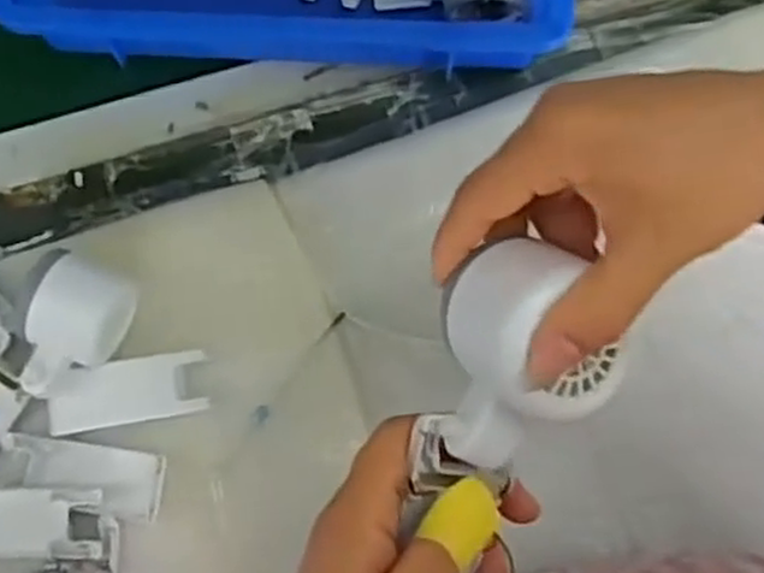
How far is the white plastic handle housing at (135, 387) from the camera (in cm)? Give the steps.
Edges: (49, 425), (207, 397)
Actual size ≈ 9.7 cm
Size in the image = √((207 - 49)² + (425 - 397)²) = 160 px
Focal length ≈ 880 px
Depth = focal length × actual size / size in the image = 880 × 9.7 / 160 = 53.4 cm
